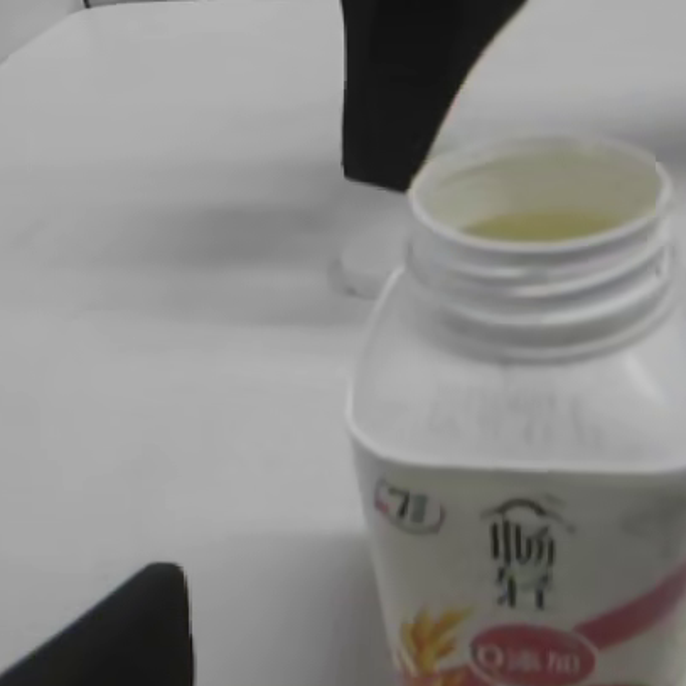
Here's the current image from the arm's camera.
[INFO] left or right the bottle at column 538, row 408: Right
